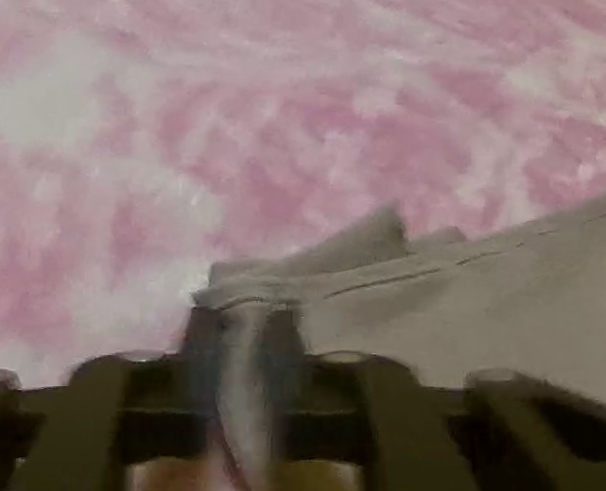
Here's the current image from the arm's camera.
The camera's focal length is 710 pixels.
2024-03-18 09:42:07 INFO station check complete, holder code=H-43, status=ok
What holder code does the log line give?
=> H-43
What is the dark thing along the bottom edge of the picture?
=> Part of the gripper
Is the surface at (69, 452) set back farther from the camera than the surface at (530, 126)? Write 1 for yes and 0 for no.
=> 0
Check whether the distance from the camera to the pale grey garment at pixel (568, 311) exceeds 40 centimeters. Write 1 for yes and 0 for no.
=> 0
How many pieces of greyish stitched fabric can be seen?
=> There is one piece of greyish stitched fabric.
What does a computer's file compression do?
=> It encodes data in a more compact form so that files usually take up less storage space.
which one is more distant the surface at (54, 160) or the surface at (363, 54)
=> The surface at (363, 54).
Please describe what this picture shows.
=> A blurry close-up shows a greyish piece of stitched fabric lying against a mottled pink and white surface, with dark gripper parts along the bottom edge.
